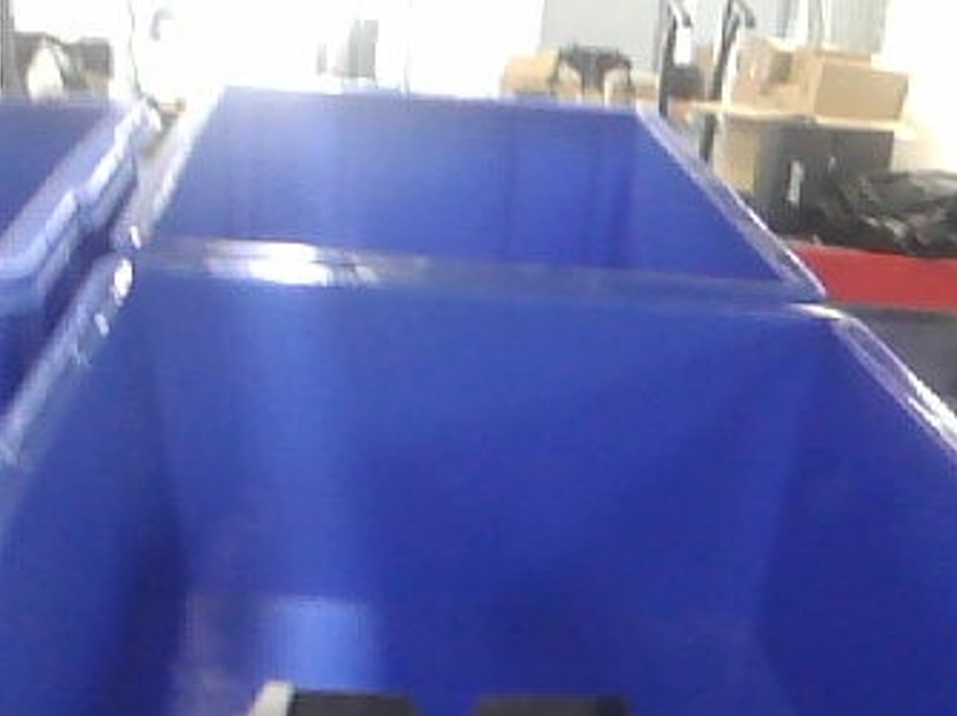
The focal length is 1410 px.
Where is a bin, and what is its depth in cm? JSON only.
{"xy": [580, 193], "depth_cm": 107.5}
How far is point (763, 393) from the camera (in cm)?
66.4
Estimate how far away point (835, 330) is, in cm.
64.0
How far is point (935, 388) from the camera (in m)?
1.150
